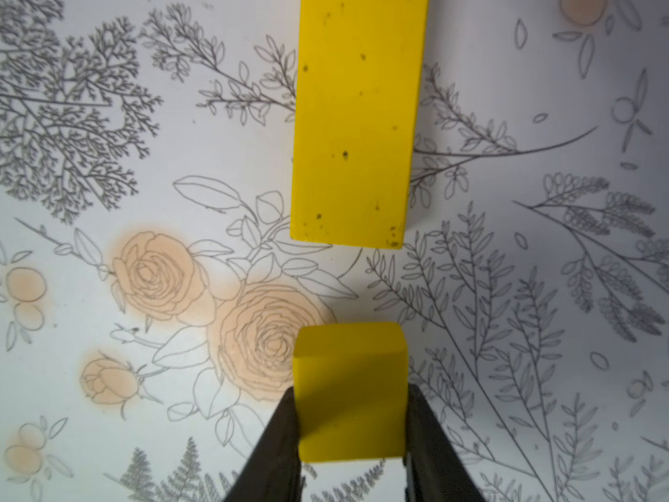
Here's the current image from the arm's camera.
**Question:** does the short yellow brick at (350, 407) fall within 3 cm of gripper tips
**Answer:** Yes.

